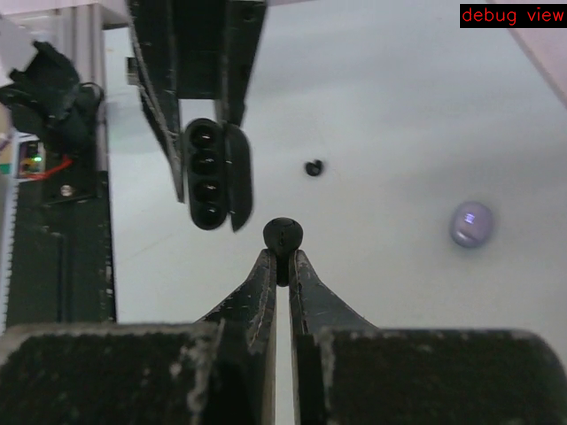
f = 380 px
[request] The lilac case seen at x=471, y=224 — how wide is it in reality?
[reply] 0.051 m
